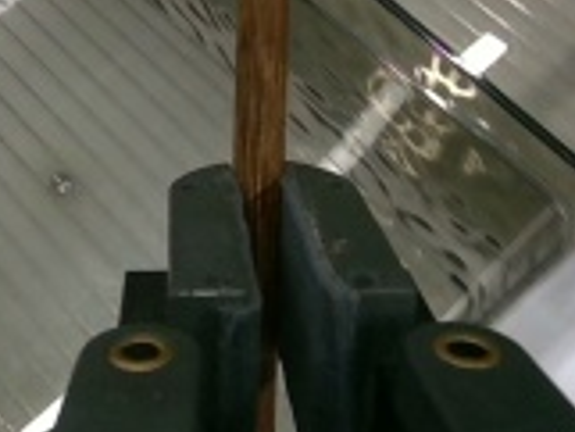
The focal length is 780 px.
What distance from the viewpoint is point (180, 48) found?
289 millimetres

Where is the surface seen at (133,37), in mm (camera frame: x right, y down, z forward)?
(-59, -69, 290)

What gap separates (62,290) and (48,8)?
0.115 meters

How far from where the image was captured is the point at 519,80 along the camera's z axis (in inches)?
11.43

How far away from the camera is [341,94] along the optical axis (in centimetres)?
24.6

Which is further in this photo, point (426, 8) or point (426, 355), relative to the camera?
point (426, 8)

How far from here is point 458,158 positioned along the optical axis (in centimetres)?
21.3

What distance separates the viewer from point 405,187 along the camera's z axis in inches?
9.78

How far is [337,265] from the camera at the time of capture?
0.260ft

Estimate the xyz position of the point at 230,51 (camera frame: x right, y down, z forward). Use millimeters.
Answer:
(-22, -62, 288)

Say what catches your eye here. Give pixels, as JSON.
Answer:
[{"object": "chopstick", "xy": [258, 16]}]

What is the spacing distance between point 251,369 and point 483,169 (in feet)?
0.474

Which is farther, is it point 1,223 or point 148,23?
point 148,23

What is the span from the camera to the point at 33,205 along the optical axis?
264mm

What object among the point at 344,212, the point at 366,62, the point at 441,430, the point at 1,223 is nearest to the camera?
the point at 441,430

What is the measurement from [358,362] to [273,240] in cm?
2.2

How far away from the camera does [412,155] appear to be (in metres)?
0.231

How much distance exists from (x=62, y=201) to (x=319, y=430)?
0.666ft
